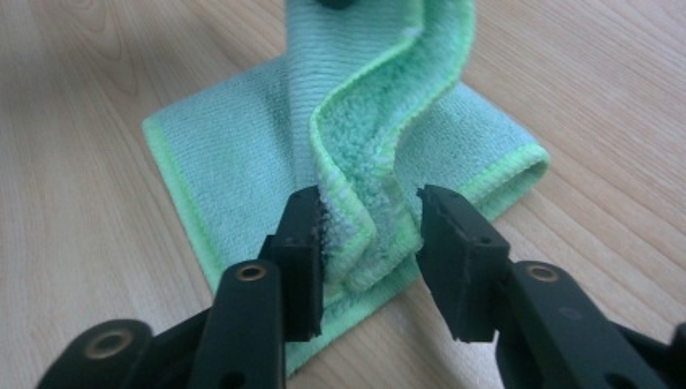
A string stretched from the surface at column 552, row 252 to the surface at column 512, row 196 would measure 2.3 cm.
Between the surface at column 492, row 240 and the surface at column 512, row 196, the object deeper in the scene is the surface at column 512, row 196.
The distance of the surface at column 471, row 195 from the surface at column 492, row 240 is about 3.7 cm.
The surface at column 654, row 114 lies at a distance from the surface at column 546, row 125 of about 4.2 cm.
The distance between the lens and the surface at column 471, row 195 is 10.5 cm.
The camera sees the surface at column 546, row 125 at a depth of 14.7 cm.
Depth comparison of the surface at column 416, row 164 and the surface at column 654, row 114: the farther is the surface at column 654, row 114.
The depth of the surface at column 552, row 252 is 12.2 cm.
